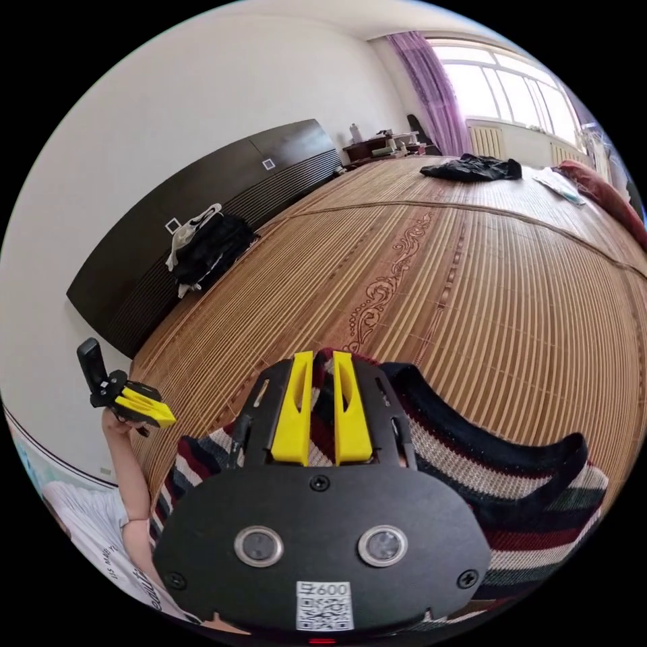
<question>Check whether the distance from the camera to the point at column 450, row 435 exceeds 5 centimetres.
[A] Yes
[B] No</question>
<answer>A</answer>
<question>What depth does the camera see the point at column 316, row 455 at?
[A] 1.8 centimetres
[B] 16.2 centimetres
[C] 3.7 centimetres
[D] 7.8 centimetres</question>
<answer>B</answer>
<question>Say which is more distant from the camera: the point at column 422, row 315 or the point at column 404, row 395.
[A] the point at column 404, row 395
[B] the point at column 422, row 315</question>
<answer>B</answer>
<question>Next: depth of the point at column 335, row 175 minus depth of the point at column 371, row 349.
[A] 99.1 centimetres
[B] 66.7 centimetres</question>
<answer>A</answer>
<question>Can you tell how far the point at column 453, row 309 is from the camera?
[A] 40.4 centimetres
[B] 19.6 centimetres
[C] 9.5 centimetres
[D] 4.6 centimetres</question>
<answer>B</answer>
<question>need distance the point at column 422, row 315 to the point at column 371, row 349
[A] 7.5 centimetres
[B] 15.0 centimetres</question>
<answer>A</answer>
